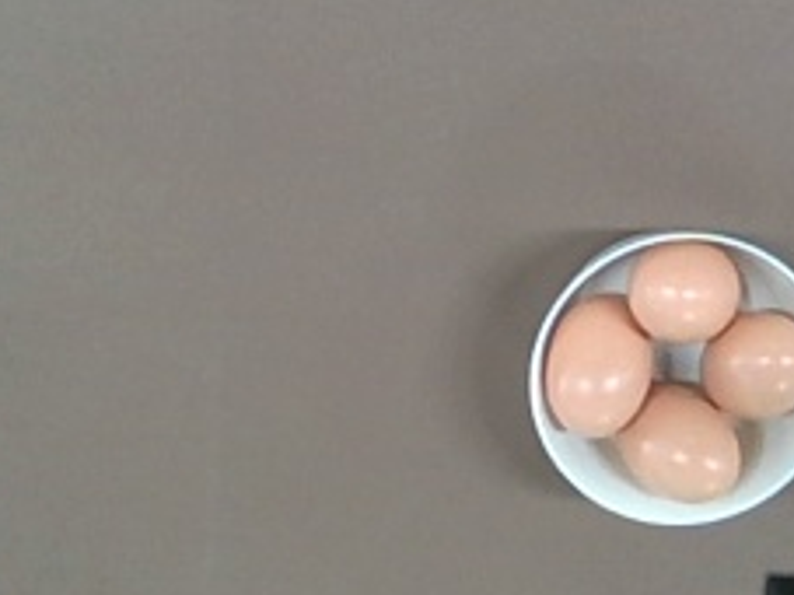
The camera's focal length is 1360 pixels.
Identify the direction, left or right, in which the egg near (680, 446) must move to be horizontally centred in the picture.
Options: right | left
left

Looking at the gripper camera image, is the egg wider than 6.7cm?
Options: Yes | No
No

